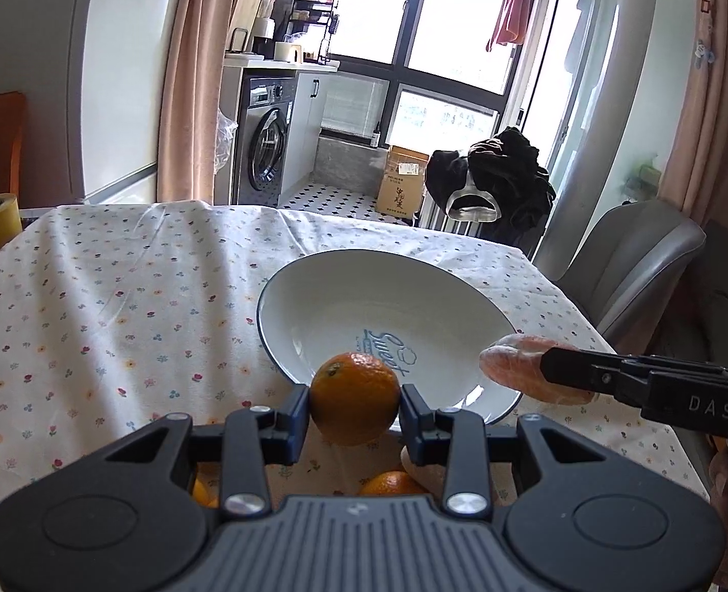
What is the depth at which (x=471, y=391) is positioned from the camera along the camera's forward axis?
268 millimetres

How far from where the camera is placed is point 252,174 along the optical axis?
1.679 meters

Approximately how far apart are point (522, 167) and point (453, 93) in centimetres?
161.4

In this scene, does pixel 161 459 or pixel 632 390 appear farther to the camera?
pixel 632 390

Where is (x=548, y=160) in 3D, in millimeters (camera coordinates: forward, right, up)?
(1402, 785, 576)

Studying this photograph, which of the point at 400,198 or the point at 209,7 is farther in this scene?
the point at 400,198

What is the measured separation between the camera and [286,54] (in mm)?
1654

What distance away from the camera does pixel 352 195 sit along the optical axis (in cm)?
272.1

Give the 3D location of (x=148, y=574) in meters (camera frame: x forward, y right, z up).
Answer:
(0.037, -0.031, -0.041)

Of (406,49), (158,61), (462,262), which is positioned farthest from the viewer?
(406,49)

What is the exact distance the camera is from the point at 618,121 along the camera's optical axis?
94.7 centimetres

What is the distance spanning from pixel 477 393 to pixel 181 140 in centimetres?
113.7

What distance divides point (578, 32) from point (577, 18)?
15.3 cm

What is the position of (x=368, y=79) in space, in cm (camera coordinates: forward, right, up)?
(246.4, 4.2, 158.4)

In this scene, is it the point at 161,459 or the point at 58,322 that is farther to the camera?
the point at 58,322

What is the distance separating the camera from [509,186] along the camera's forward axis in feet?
3.634

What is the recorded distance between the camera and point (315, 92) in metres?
2.203

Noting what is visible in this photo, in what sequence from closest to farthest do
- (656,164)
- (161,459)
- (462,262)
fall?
1. (161,459)
2. (462,262)
3. (656,164)

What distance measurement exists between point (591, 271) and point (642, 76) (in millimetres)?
717

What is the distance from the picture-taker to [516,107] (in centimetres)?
223.3

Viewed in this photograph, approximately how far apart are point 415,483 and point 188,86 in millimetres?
1187

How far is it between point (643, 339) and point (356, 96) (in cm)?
243.8

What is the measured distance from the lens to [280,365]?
21.5 centimetres
